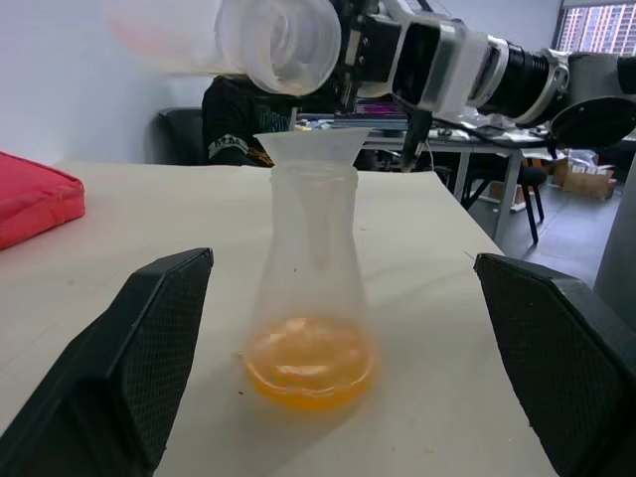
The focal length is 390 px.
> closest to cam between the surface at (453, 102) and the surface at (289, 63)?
surface at (289, 63)
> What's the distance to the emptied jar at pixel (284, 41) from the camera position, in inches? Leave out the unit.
7.5
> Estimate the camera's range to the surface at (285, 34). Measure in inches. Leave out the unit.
7.5
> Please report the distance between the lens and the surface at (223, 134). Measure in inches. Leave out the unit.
38.1
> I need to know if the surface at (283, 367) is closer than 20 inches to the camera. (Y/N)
Y
